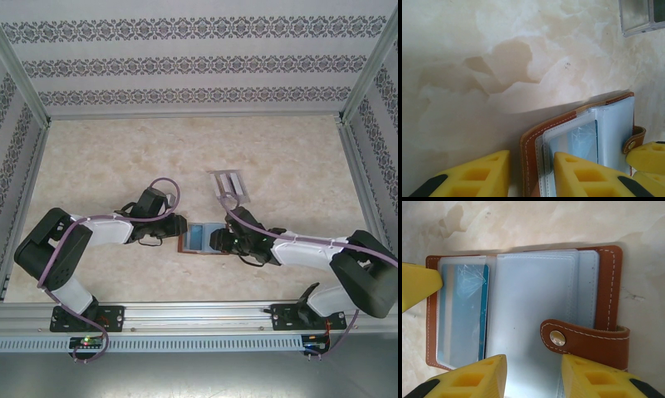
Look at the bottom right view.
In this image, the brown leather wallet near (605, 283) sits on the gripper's right.
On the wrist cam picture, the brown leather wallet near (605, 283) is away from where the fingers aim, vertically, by 4.5 centimetres up.
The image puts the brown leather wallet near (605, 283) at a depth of 8.1 centimetres.
